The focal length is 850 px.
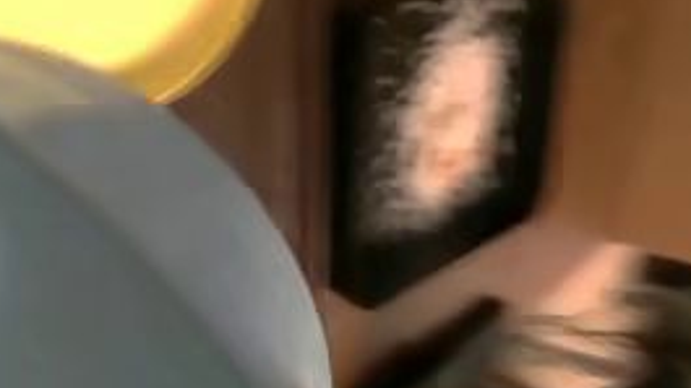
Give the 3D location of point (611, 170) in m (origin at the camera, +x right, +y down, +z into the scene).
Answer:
(0.294, -0.025, 0.952)

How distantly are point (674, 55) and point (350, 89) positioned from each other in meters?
0.551

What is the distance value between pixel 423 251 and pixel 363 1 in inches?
7.90

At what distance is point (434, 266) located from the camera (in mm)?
627

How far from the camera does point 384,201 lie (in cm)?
57.6

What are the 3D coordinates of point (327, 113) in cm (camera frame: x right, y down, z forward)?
(-1.1, -4.7, 50.3)

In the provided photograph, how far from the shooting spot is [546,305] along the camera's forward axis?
88.4 centimetres

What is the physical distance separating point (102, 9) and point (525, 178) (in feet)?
1.436

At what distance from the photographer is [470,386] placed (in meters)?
0.717

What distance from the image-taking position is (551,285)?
883 millimetres

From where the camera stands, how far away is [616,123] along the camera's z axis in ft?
3.048

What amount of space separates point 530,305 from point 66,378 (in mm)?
760

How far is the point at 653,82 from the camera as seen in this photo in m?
0.954

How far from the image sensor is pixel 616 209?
100.2 centimetres

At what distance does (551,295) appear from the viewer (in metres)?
0.889

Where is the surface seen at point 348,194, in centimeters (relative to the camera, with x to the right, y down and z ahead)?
(0.1, 0.1, 53.8)

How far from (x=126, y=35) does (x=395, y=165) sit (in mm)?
248

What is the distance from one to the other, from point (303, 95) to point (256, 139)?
1.56 inches
